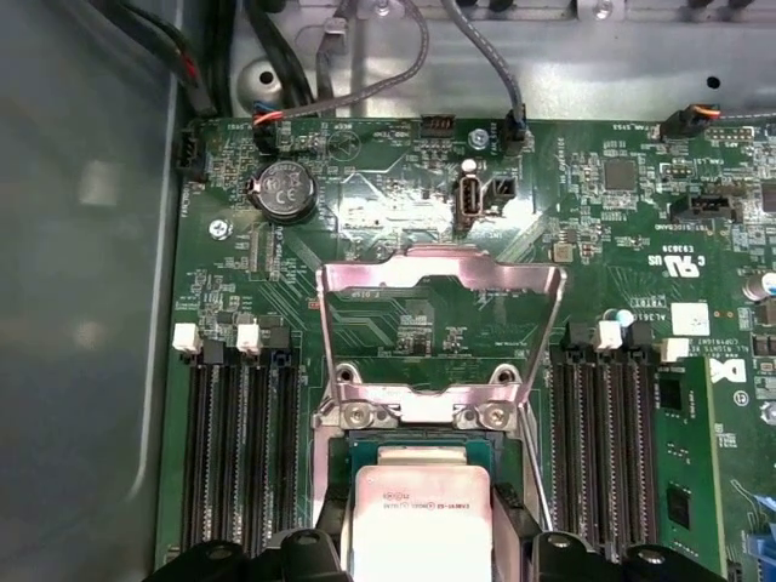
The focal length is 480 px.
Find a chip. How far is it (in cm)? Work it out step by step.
Position in the image: (618, 170)
Opposite edges: (604, 175), (635, 175)
Size in pixels = 635 - 604 = 31 px
Physical size ~ 1.2 cm
Distance = focal length * physical size / size in pixels = 480 * 1.2 / 31 = 18.6 cm
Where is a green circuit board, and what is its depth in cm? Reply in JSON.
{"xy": [583, 200], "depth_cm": 17.6}
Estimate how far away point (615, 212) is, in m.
0.175
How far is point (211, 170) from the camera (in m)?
0.178
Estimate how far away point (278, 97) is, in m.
0.197
